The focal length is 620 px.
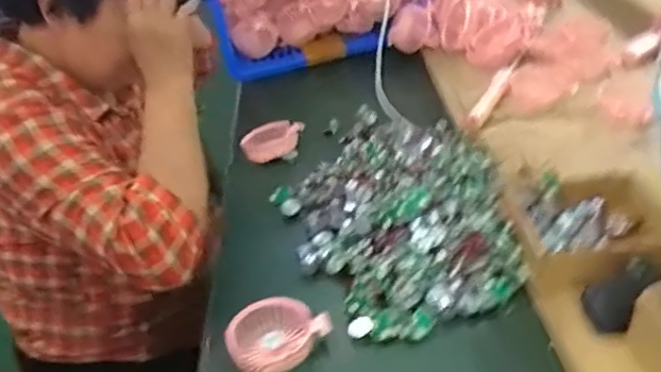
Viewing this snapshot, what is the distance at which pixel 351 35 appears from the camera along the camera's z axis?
132.1cm

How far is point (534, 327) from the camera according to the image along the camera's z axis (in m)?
0.657

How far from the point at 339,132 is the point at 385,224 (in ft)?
0.927

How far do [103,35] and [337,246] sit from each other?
41.0 cm

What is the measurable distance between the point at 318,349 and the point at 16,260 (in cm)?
45.3

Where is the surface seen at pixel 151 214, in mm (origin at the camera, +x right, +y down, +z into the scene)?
(-204, 32, 709)

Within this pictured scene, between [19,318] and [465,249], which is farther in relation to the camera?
[19,318]

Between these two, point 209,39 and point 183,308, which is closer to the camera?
point 183,308

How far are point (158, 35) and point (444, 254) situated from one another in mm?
438

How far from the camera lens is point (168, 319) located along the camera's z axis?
0.921m

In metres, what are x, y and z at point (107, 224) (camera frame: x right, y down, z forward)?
(-0.256, 0.045, 0.716)

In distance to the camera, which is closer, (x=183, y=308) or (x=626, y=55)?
(x=183, y=308)

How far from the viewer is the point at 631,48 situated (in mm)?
1105

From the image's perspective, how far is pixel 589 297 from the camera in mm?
663

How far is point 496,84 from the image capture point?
1034 millimetres

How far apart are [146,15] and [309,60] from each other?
1.980 feet

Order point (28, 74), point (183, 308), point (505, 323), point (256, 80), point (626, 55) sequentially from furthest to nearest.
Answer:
point (256, 80) → point (626, 55) → point (183, 308) → point (28, 74) → point (505, 323)

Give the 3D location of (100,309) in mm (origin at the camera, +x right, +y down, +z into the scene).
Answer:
(-333, 179, 903)

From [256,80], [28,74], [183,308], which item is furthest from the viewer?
[256,80]

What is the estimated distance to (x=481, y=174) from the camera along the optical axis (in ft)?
2.714

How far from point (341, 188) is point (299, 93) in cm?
50.9

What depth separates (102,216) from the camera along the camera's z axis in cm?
72.0

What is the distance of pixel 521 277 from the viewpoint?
0.709 meters
